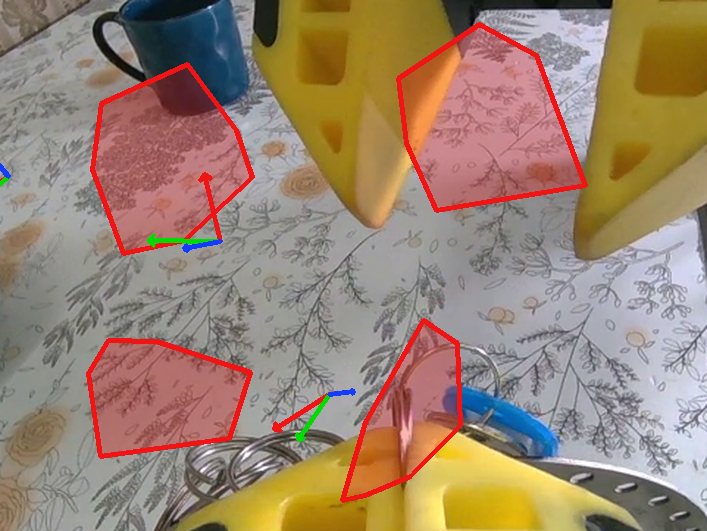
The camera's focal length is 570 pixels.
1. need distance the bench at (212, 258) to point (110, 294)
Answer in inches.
2.5 in.
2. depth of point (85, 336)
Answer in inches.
13.2 in.
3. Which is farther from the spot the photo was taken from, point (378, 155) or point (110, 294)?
Point (110, 294).
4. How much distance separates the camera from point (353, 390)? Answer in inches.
11.1 in.
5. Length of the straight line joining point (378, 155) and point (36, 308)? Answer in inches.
12.7 in.
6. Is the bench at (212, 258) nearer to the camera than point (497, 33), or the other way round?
The bench at (212, 258).
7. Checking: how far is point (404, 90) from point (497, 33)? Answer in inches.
18.8 in.
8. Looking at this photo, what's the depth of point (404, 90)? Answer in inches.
4.5 in.
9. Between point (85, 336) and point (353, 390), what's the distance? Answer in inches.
6.4 in.
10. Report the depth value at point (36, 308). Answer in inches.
14.1 in.
